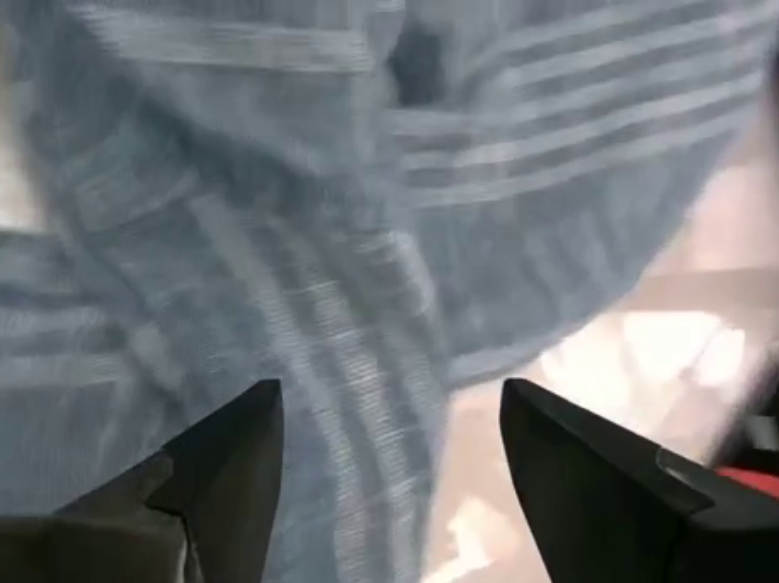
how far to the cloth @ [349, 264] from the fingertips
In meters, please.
0.051 m
